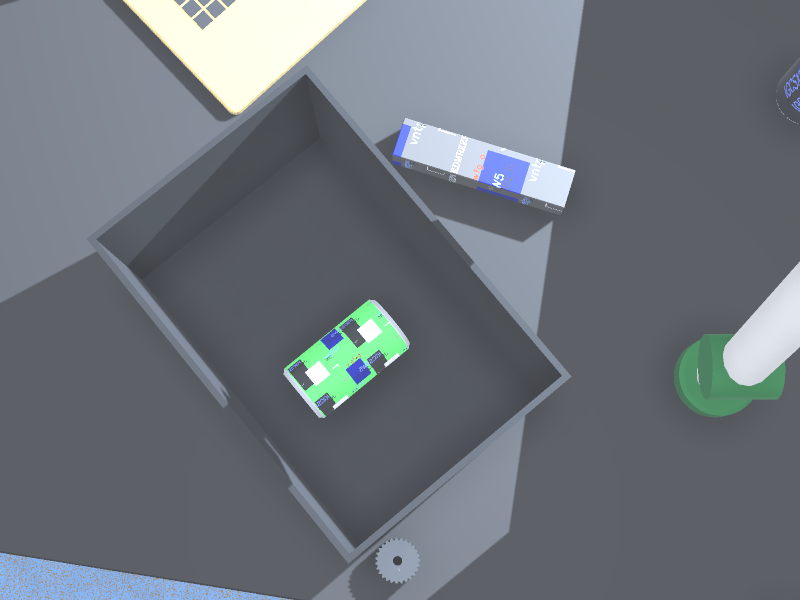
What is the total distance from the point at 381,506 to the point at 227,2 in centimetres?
57.8

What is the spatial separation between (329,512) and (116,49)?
0.56m

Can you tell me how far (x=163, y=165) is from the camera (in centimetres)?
145.4

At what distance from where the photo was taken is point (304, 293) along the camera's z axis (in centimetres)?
142.8

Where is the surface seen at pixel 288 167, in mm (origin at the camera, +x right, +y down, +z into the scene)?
(-122, -145, 1450)

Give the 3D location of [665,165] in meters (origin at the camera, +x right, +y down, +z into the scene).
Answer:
(0.291, -0.147, 1.452)

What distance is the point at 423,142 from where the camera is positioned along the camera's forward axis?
141.9 centimetres

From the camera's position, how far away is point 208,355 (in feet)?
4.65

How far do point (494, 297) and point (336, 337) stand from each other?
216mm

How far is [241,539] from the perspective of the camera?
1.39 metres

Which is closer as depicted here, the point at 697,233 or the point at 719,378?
the point at 719,378

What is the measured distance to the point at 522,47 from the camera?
1474mm

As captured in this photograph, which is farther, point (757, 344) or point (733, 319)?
point (733, 319)

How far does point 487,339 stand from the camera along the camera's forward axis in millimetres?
1420

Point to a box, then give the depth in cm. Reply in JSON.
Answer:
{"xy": [483, 166], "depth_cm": 141.5}

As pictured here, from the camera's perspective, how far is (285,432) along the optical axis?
140.5 cm

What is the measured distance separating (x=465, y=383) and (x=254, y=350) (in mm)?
228

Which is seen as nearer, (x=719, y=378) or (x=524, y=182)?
(x=719, y=378)

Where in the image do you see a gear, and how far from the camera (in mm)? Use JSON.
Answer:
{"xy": [402, 568], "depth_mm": 1364}
